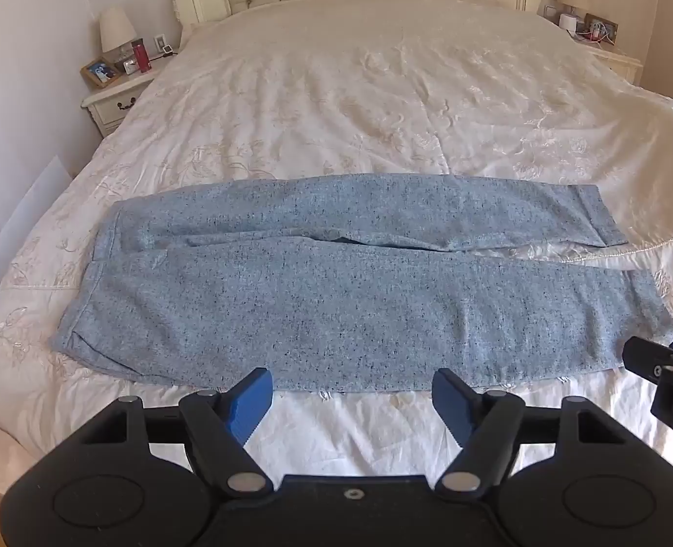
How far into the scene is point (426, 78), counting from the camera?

about 80.9 centimeters

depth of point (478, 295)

about 41.0 centimeters

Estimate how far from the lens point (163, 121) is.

about 82.7 centimeters

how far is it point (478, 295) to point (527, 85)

about 73.1 centimeters

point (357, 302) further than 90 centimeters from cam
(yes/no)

no

